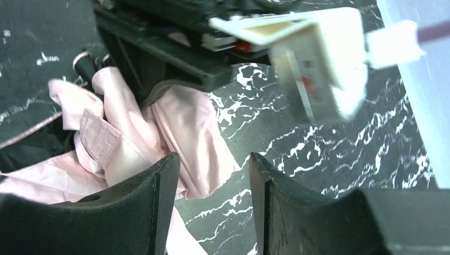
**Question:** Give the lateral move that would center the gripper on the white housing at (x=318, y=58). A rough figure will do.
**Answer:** 4 cm to the right

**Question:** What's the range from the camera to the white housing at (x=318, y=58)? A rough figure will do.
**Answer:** ~9 cm

